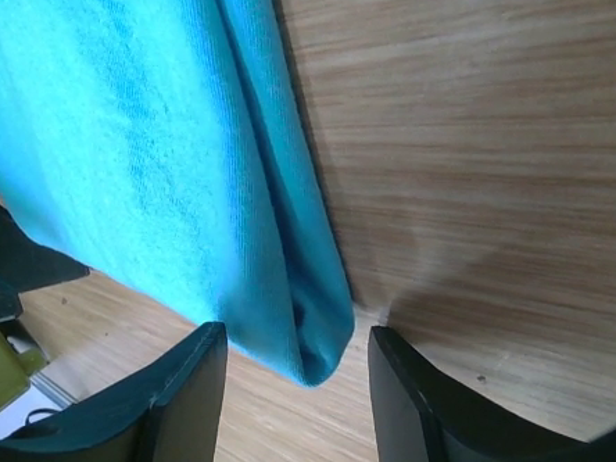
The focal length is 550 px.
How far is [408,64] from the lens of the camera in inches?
3.96

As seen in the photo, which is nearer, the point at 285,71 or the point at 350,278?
the point at 285,71

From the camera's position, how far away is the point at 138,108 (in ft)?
0.448

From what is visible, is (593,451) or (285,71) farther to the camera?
(285,71)

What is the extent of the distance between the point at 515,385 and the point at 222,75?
0.097m

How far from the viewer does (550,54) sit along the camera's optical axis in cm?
8.4

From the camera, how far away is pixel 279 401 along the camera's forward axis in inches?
8.90

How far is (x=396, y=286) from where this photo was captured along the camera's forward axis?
0.447 ft

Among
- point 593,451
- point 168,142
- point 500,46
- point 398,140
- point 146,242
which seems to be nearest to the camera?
point 593,451

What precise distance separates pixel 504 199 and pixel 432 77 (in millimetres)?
26

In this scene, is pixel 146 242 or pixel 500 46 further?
pixel 146 242

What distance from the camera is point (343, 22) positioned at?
105 mm

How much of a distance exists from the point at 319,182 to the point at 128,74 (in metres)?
0.053

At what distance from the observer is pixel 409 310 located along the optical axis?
0.451ft

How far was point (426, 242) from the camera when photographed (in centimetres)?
12.1

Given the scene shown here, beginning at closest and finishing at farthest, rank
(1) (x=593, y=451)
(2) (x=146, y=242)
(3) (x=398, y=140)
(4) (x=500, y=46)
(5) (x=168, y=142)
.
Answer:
(1) (x=593, y=451) < (4) (x=500, y=46) < (3) (x=398, y=140) < (5) (x=168, y=142) < (2) (x=146, y=242)

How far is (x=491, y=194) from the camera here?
104 mm

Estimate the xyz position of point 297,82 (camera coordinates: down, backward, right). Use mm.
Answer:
(-32, -121, -2)

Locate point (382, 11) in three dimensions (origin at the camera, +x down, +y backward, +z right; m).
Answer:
(-0.038, -0.098, 0.013)

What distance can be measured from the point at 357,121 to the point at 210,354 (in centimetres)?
6.0

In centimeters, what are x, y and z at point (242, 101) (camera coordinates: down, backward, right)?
(-2.7, -11.9, -1.4)

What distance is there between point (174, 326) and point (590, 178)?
21.1cm

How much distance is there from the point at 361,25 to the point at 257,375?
16.1cm
